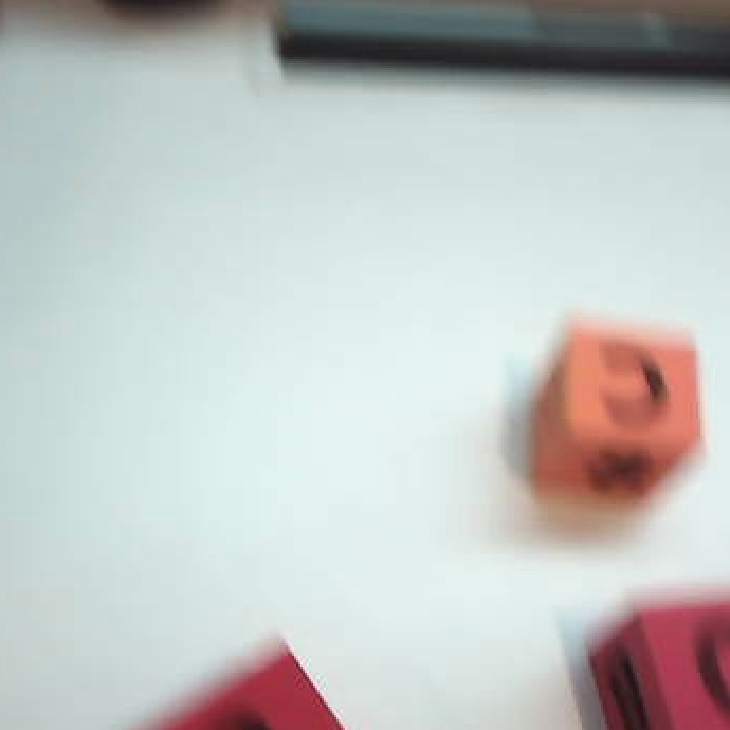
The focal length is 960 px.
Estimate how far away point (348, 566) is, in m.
0.353
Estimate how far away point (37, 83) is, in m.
0.463
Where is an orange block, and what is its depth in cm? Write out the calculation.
Position in the image: (616, 411)
Endpoints: (610, 495), (627, 329)
Span in the image = √((627 - 610)² + (495 - 329)²) = 167 px
Actual span ≈ 6.4 cm
Depth = focal length × actual span / span in the image = 960 × 6.4 / 167 = 36.8 cm
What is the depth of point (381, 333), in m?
0.411
